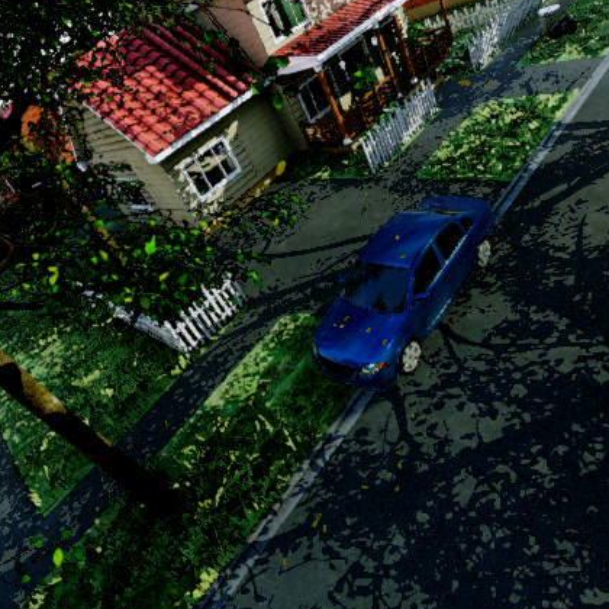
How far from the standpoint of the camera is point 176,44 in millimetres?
15023

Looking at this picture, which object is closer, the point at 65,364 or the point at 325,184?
the point at 65,364

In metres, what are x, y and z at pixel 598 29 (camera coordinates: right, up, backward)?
(9.78, 9.24, -15.30)

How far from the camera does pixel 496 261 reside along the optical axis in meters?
9.23

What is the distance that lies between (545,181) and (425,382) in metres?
5.88

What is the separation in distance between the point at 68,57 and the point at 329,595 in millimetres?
7366

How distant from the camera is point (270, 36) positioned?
574 inches

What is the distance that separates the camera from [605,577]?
17.0 ft

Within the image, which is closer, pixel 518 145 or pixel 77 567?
pixel 77 567

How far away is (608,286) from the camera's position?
25.5ft

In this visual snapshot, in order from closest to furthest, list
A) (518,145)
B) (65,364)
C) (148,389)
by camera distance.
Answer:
(148,389) < (518,145) < (65,364)

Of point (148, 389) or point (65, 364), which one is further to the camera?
point (65, 364)

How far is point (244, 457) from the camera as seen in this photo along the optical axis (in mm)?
8133

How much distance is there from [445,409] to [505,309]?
2.21 meters

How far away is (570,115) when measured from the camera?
1219 centimetres

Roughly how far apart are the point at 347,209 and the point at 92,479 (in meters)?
8.98

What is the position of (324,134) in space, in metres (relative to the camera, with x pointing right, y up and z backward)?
(0.66, 6.01, -15.79)

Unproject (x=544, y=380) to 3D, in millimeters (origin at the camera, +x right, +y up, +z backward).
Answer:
(3403, -1041, -7018)

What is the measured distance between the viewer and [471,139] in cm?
1313

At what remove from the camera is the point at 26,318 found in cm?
1645

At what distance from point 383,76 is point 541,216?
12000 millimetres

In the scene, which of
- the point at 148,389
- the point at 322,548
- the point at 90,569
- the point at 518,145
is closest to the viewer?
the point at 322,548

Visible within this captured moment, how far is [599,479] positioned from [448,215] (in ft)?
15.2
